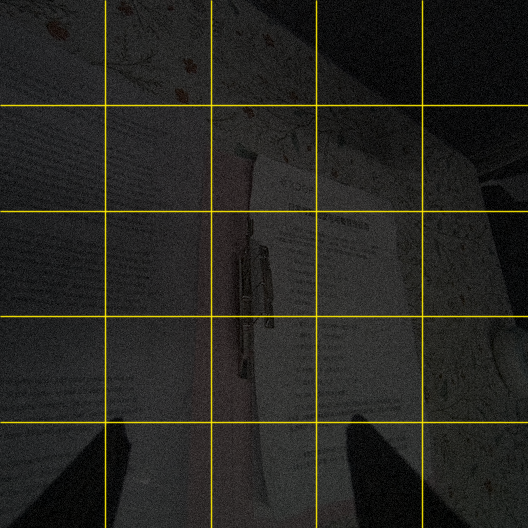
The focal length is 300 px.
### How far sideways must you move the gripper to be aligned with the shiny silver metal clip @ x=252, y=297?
1.7 cm right

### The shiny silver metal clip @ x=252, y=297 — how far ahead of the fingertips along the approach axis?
15.3 cm

